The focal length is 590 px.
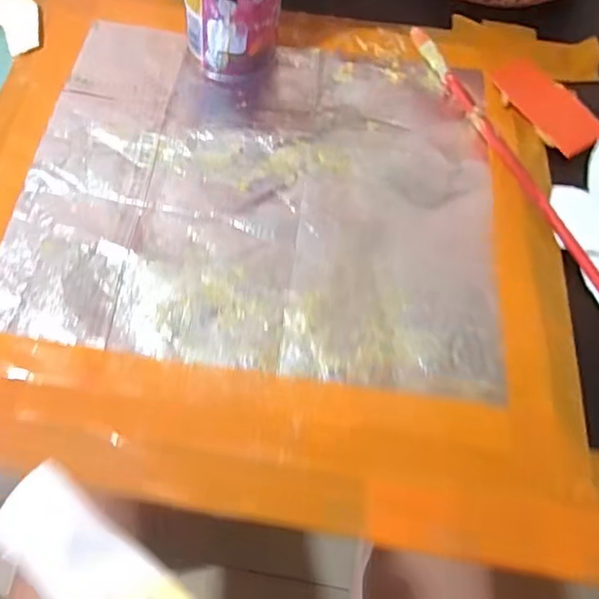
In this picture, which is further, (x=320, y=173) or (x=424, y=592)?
(x=424, y=592)

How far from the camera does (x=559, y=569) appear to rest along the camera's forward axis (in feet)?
0.970

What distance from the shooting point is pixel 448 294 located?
0.351m

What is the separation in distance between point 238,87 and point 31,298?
0.199 meters

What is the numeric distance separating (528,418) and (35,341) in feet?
0.865

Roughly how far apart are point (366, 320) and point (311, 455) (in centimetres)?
8.0

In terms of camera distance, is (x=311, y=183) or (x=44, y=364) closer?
(x=44, y=364)

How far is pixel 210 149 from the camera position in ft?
1.206

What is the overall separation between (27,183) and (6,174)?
0.049 feet

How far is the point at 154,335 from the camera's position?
0.314 meters

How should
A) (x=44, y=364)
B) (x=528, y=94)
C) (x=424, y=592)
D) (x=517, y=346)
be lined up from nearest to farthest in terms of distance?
1. (x=44, y=364)
2. (x=517, y=346)
3. (x=528, y=94)
4. (x=424, y=592)

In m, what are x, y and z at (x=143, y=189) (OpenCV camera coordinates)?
(-0.097, -0.068, 0.355)

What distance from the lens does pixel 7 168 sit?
343 millimetres

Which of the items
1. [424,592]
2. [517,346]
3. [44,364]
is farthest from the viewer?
[424,592]

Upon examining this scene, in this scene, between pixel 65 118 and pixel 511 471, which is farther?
pixel 65 118

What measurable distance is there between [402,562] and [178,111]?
0.393 metres

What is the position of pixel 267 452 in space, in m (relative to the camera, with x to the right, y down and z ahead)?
(-0.017, 0.076, 0.299)

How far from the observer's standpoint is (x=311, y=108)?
0.395 m

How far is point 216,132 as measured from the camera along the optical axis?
37.2 cm

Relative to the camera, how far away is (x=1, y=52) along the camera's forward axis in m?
0.381

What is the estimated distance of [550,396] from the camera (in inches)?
13.09

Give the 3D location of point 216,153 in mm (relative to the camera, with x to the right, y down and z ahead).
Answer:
(-54, -93, 367)

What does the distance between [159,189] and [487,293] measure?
205 millimetres
